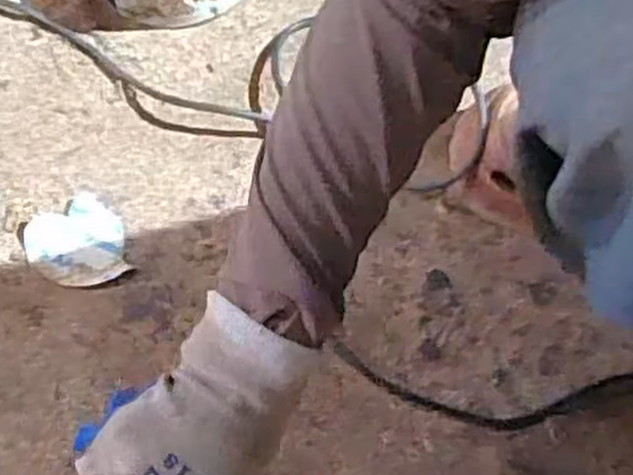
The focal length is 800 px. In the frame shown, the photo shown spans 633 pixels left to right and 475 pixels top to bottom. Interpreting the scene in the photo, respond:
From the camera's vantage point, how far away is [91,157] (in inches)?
25.61

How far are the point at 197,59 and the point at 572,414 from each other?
1.331 ft

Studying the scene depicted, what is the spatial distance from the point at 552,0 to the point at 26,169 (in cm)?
44.6

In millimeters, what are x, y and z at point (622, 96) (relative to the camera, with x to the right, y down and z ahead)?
(99, -45, 303)

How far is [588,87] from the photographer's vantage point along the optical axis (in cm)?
31.3

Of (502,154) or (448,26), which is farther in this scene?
(502,154)

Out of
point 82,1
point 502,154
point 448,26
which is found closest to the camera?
point 448,26

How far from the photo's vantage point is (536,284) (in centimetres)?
65.6

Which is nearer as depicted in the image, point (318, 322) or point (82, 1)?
point (318, 322)

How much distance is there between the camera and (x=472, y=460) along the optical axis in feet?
1.956

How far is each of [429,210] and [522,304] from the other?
0.100m

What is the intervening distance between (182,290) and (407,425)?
0.196 meters

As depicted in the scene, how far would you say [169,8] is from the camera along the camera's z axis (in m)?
0.693

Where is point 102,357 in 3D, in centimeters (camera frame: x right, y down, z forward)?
(-16.3, 9.1, 59.0)

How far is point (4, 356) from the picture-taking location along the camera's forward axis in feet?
1.900

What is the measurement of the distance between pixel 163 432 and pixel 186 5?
1.415ft

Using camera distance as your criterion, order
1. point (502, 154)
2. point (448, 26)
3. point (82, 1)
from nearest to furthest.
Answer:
point (448, 26) < point (502, 154) < point (82, 1)

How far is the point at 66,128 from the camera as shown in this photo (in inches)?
25.88

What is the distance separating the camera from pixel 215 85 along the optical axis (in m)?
0.689

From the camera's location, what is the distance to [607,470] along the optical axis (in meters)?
0.604

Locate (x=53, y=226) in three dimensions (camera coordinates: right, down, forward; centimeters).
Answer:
(-20.9, -1.0, 62.3)

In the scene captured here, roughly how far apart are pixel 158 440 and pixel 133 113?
36.6cm
